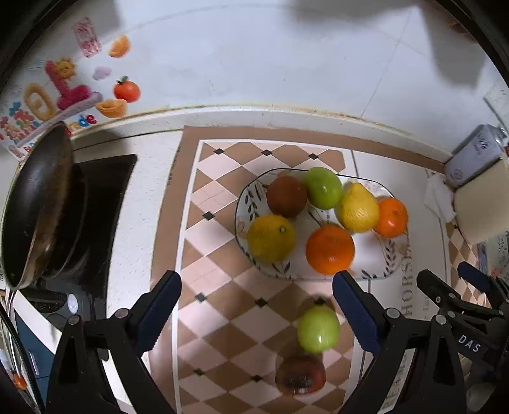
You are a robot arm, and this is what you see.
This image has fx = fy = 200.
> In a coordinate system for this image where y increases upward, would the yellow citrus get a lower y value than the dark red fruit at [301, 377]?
no
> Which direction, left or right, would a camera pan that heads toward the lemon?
right
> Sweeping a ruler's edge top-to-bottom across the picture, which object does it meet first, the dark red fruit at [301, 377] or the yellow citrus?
the yellow citrus
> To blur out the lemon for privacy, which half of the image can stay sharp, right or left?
left
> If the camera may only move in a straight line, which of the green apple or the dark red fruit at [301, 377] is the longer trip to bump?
the green apple
